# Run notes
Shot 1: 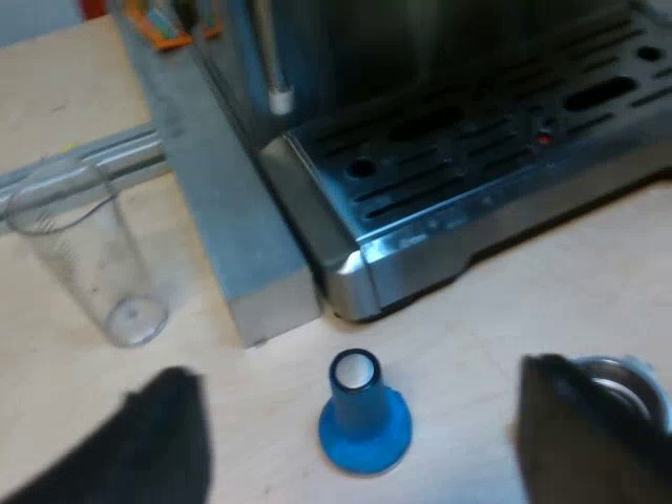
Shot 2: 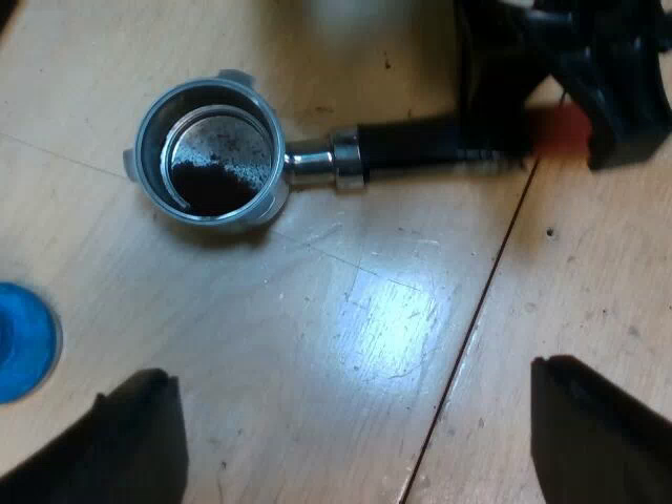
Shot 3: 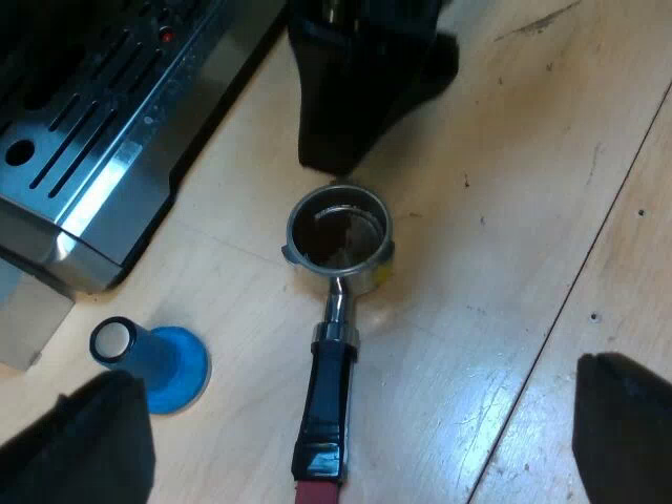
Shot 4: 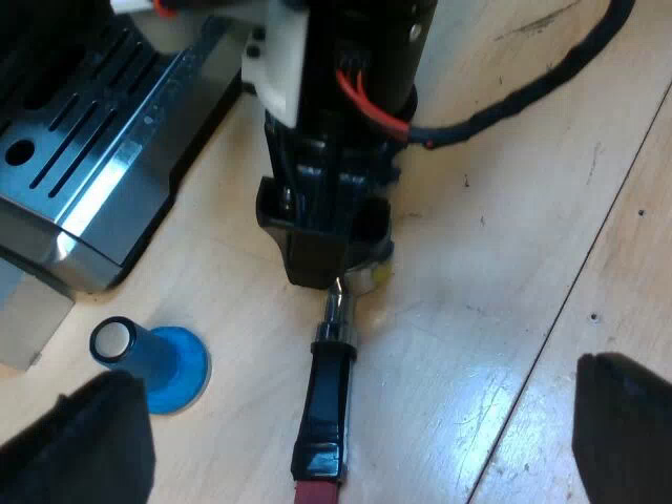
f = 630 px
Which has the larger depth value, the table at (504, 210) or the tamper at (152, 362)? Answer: the table
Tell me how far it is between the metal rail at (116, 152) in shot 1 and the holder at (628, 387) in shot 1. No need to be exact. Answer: 0.38m
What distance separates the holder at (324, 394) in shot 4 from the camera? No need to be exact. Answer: 0.33m
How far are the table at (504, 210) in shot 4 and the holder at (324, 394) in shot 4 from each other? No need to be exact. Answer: 0.15m
